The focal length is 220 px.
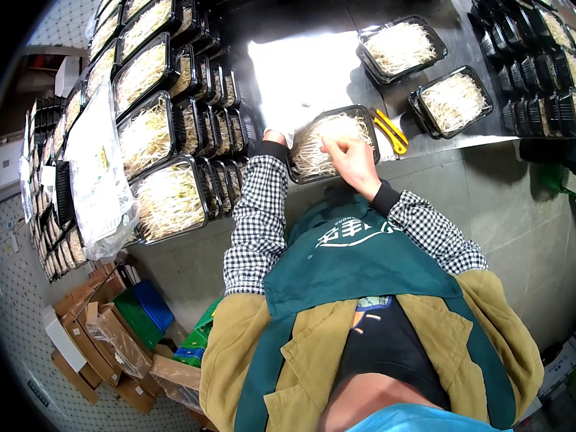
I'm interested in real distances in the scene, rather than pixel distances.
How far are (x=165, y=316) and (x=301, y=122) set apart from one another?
243.2 centimetres

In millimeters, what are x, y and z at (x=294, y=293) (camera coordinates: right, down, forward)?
(6, 91, 253)

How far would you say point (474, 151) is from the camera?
107.0 centimetres

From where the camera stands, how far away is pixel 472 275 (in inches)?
8.90

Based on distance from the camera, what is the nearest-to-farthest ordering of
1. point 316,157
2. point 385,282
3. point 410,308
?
point 410,308 → point 385,282 → point 316,157

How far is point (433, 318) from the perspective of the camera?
0.154 metres

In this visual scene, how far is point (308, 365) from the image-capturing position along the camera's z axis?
6.17 inches

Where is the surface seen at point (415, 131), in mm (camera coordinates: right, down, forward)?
(326, -227, 482)

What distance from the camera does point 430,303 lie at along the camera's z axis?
0.558 feet

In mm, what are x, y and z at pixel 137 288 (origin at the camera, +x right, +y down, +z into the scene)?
(-1756, 796, 2019)

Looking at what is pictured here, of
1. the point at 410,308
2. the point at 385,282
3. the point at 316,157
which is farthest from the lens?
the point at 316,157

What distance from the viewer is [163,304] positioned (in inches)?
78.61

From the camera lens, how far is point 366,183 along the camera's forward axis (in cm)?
33.3

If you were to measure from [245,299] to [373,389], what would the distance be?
0.193 meters

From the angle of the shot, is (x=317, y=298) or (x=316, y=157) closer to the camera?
(x=317, y=298)

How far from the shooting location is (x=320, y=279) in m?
0.252

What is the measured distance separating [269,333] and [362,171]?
26.9 centimetres

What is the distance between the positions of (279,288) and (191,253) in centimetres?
162.0

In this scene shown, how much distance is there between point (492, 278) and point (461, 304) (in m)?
0.107

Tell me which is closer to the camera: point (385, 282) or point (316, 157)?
point (385, 282)

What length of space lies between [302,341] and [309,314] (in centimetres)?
4.3

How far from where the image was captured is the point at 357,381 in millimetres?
147
